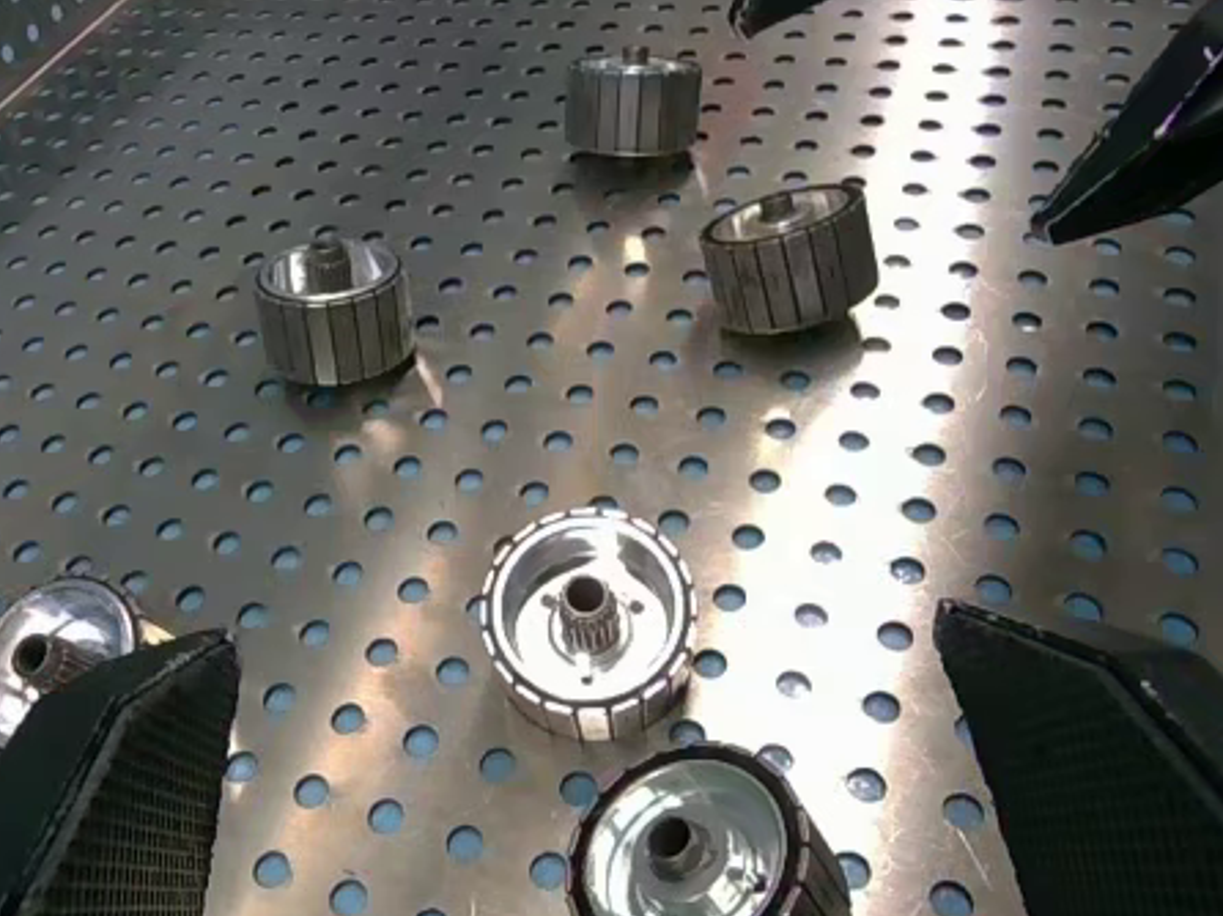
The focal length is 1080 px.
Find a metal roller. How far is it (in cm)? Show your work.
Position in the image: (791, 261)
Endpoints: (710, 278), (871, 242)
Size in the image = √((871 − 710)² + (278 − 242)²) = 165 px
True size ≈ 3.9 cm
Depth = focal length × true size ÷ size in the image = 1080 × 3.9 ÷ 165 = 25.5 cm
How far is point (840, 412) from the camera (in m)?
0.251
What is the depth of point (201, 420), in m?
0.285
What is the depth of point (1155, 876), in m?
0.071
